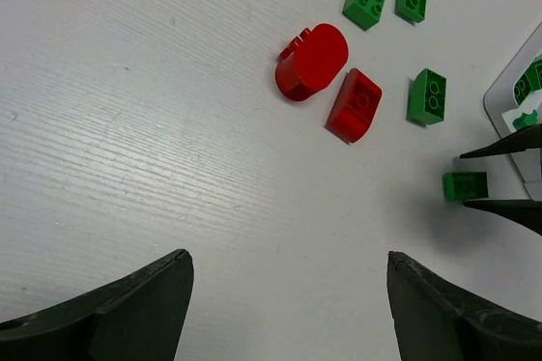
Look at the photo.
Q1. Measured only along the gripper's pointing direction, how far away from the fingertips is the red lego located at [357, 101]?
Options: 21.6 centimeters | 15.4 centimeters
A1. 21.6 centimeters

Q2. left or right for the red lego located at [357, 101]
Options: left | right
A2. right

